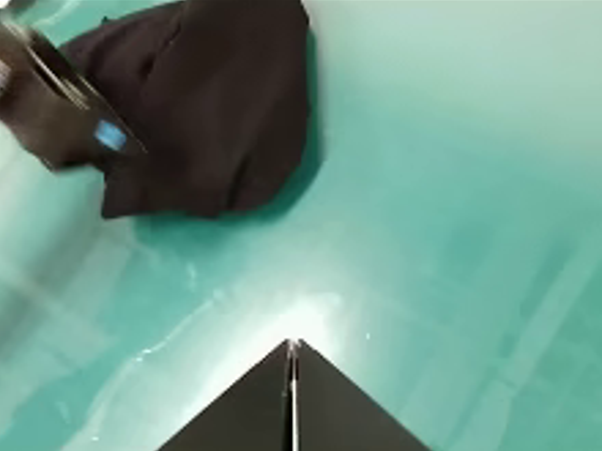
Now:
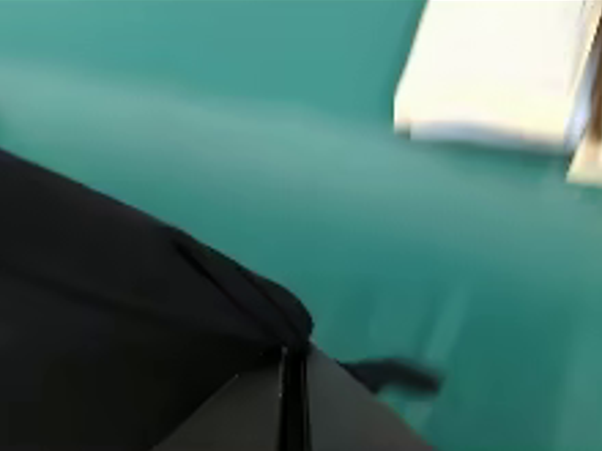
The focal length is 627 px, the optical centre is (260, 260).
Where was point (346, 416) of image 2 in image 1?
on the gripper
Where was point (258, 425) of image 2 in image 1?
on the gripper
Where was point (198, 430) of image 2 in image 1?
on the gripper
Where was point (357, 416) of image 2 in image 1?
on the gripper
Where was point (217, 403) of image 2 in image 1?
on the gripper
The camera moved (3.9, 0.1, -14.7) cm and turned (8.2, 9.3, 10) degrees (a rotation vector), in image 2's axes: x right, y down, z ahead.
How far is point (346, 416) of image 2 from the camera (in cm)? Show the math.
In image 1: it moves with the camera, so can't triangulate
Depth ≈ 11.8 cm
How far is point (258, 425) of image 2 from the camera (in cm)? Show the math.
In image 1: it moves with the camera, so can't triangulate
Depth ≈ 11.8 cm
